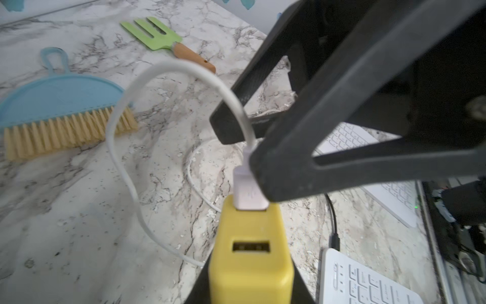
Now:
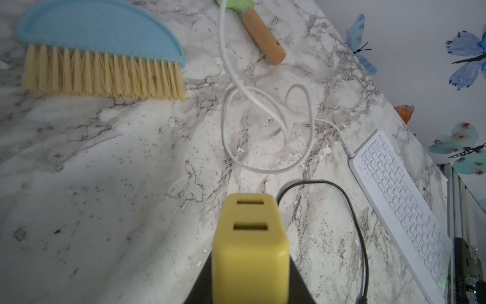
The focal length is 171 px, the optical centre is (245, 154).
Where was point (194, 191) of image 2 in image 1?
[162, 194]
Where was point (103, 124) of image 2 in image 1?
[76, 167]
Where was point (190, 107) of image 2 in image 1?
[145, 133]
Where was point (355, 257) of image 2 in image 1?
[321, 205]
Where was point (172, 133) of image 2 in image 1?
[134, 157]
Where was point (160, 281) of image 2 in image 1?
[149, 267]
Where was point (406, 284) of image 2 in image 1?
[376, 213]
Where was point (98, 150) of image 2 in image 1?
[75, 187]
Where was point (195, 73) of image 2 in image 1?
[143, 107]
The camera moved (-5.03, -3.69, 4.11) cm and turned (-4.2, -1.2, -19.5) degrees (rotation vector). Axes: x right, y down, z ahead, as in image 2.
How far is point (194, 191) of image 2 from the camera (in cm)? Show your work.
In image 1: (162, 194)
Lens distortion: small
With the camera's turn undone = (162, 194) rotated by (4.2, 1.2, 19.5) degrees = (161, 152)
Parallax in y = 152 − 191 = -39 px
Pixels from centre = 152 − 154 = -2 px
Depth = (focal length × move down − pixels from centre × move ahead) ÷ parallax = (171 × (-3.69) − (-2) × 4.11) ÷ (-39) = (-630.99 − (-8.22)) ÷ (-39) = -622.77 ÷ (-39) = 16.0 cm
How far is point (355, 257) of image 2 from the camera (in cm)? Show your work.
In image 1: (321, 205)
Lens distortion: small, but non-square pixels can throw off triangulation
Depth ≈ 22.1 cm
